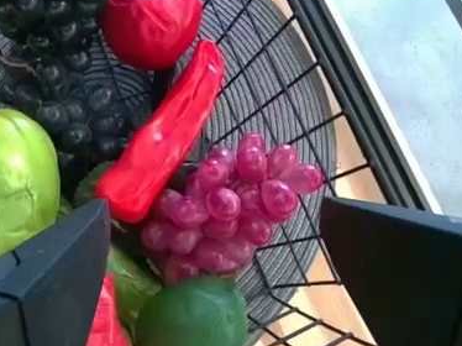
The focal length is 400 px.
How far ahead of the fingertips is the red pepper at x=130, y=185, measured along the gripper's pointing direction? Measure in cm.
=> Around 9.9 centimeters forward.
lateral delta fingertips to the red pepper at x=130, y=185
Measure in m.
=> About 0.038 meters left, I think.
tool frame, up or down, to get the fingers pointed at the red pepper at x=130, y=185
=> You'd move down.
